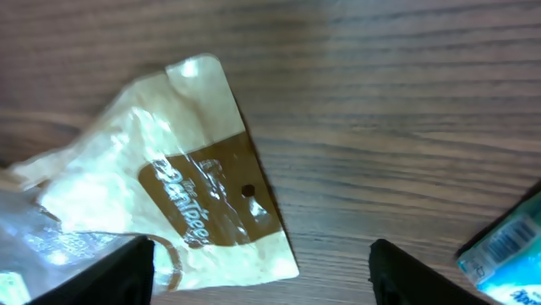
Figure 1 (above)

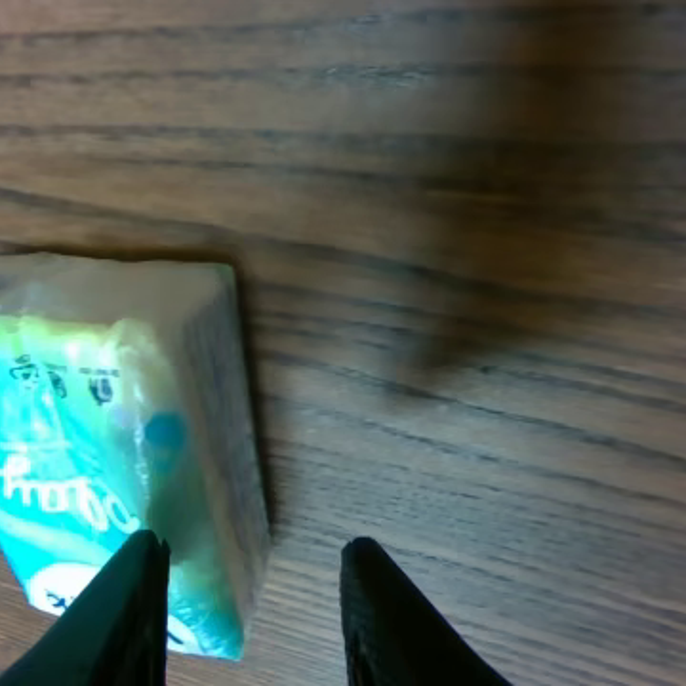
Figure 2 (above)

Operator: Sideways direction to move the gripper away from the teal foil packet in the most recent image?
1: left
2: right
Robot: 2
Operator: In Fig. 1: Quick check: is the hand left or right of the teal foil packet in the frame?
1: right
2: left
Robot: 2
